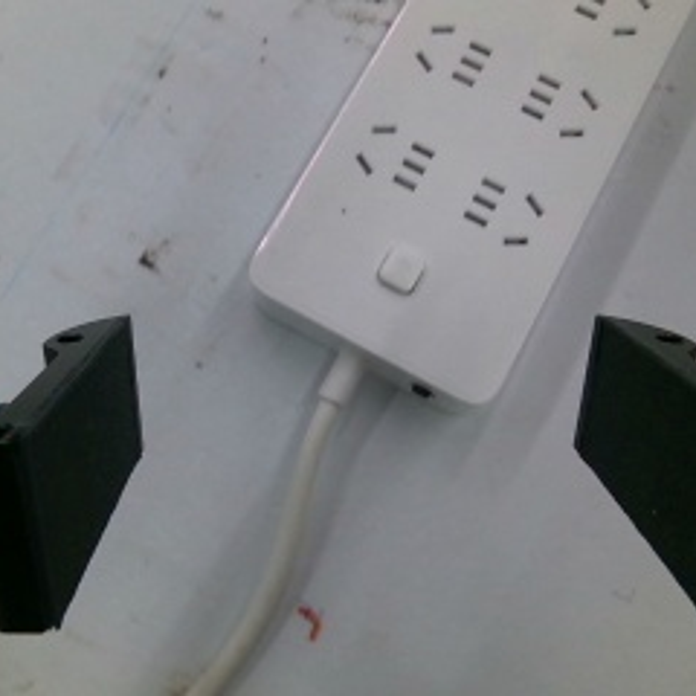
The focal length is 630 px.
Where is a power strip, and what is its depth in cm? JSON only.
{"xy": [413, 253], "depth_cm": 19.7}
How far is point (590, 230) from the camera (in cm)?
22.7
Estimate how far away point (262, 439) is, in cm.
21.7
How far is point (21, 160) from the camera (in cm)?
23.7
